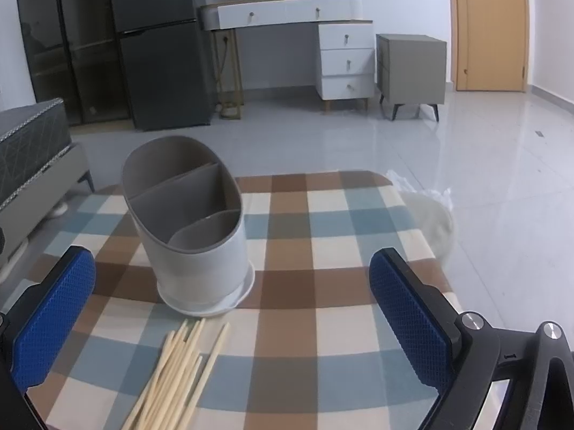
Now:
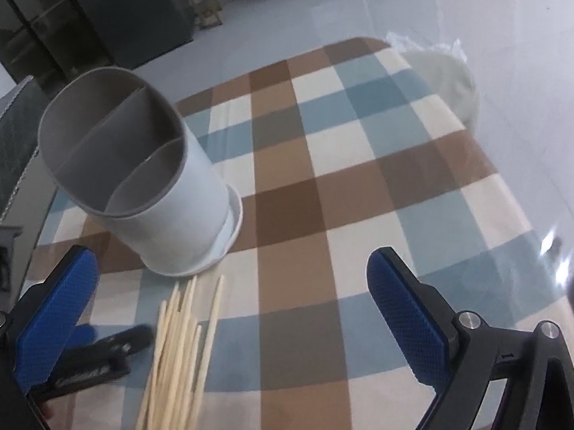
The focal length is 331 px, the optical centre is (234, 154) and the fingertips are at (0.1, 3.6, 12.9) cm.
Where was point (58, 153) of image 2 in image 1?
[135, 188]
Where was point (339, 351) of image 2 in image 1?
[313, 392]
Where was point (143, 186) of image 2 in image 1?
[198, 236]
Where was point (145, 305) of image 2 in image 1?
[152, 331]
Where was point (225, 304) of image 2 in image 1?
[226, 344]
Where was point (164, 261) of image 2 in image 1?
[184, 299]
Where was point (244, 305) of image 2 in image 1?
[242, 348]
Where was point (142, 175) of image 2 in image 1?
[200, 228]
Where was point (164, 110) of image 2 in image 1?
[224, 186]
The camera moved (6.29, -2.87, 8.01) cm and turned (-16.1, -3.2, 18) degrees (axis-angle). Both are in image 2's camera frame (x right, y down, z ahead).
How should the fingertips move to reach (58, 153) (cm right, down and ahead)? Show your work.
In image 1: (135, 188)
Lens distortion: too large to triangulate
Depth ≈ 24.2 cm
Right of the camera ≈ -14.3 cm
Down from the camera ≈ 0.0 cm
From the fingertips = (right, down, depth) − fingertips = (-14.3, 0.0, 24.2) − (0.1, 3.6, 12.9) = (-14.4, -3.6, 11.3) cm
Between the fingers? no
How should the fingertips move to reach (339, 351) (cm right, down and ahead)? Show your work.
In image 1: (313, 392)
Lens distortion: too large to triangulate
Depth ≈ 19.0 cm
Right of the camera ≈ 7.2 cm
Down from the camera ≈ 13.5 cm
From the fingertips = (right, down, depth) − fingertips = (7.2, 13.5, 19.0) − (0.1, 3.6, 12.9) = (7.1, 9.9, 6.1) cm
Between the fingers? no
